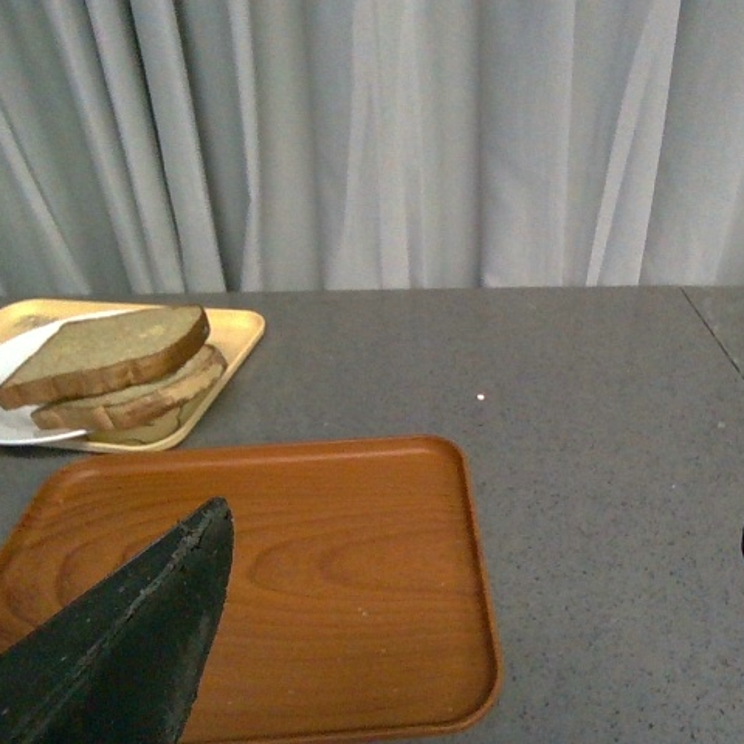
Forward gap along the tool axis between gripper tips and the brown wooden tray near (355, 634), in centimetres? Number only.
15.0

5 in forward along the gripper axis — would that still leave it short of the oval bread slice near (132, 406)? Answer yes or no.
yes

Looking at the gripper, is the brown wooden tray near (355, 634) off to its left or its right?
left

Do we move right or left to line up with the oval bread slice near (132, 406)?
left

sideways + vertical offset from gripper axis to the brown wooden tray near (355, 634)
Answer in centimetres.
left by 5.4, down by 22.6

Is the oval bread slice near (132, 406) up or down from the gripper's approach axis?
down

